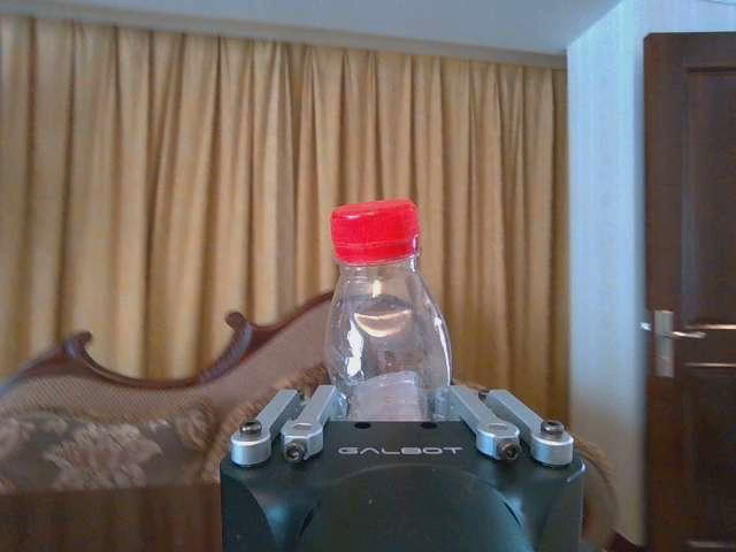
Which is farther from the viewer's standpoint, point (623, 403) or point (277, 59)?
point (277, 59)

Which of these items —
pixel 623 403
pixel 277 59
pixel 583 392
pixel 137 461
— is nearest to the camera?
pixel 137 461

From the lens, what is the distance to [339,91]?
7.929ft

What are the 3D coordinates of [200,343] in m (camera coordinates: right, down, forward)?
(-0.814, 0.324, 2.255)

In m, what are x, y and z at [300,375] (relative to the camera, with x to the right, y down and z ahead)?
(-0.216, 0.337, 1.569)

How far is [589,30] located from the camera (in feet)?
6.704

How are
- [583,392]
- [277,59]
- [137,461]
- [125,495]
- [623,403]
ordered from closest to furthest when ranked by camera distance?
[125,495] → [137,461] → [623,403] → [583,392] → [277,59]

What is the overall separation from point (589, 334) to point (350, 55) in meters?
1.877

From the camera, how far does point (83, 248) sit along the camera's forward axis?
2.176 metres

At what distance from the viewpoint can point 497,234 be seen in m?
2.517

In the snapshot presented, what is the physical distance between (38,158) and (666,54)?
2730mm

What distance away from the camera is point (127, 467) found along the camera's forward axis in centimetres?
138.1

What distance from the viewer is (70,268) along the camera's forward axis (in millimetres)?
2166

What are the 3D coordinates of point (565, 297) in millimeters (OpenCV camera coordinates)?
(1178, 107, 2612)

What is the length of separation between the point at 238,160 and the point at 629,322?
193.4 cm

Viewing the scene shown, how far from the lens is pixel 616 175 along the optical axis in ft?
6.048

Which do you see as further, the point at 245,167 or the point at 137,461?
the point at 245,167

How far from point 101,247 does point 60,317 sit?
38.6 cm

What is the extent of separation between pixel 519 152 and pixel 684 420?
5.294 feet

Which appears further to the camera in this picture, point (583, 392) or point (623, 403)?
point (583, 392)

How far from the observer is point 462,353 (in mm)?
2486

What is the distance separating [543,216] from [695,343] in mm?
1159

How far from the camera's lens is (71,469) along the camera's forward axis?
52.29 inches
